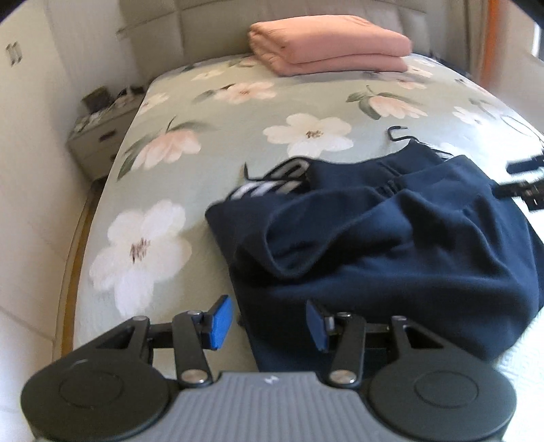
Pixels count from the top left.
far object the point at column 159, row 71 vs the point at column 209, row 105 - the point at column 159, row 71
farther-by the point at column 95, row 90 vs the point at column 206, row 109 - 44 centimeters
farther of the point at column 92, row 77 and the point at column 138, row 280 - the point at column 92, row 77
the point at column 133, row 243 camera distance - 37 centimeters
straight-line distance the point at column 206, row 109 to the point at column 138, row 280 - 55 centimeters
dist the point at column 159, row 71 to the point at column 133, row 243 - 120 centimeters
